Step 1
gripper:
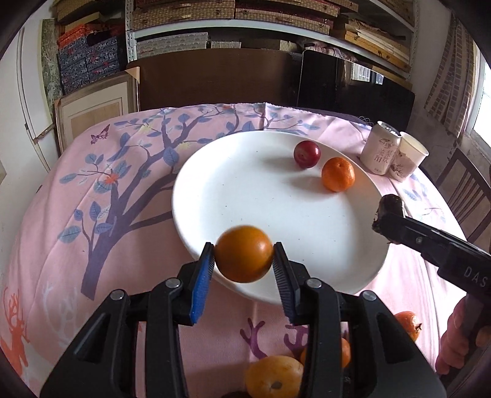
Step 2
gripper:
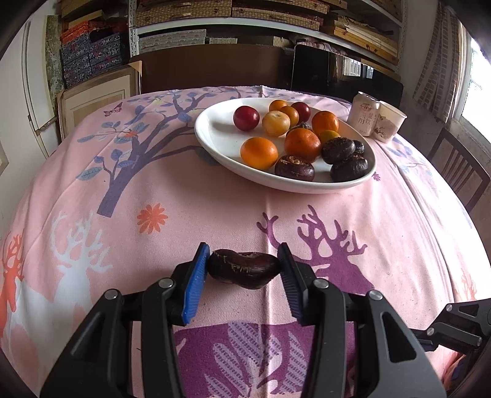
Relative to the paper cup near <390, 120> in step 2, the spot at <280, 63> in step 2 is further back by 58 cm.
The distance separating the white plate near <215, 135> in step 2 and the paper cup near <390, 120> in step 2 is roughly 37 cm.
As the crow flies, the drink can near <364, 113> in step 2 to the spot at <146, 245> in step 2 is 43 cm.
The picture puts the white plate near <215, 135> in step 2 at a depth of 24 cm.
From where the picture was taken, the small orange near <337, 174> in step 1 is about 22 cm away.
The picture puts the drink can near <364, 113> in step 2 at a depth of 30 cm.
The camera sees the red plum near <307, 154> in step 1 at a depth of 25 cm.
